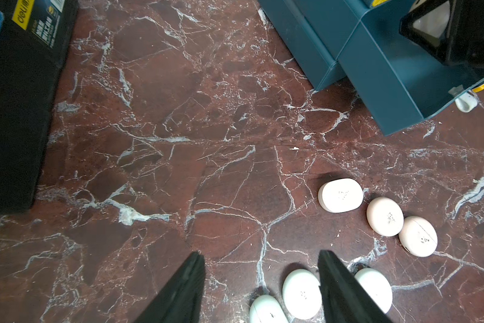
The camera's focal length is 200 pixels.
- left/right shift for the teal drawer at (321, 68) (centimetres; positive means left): -8.9
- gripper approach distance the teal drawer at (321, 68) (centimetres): 25.3
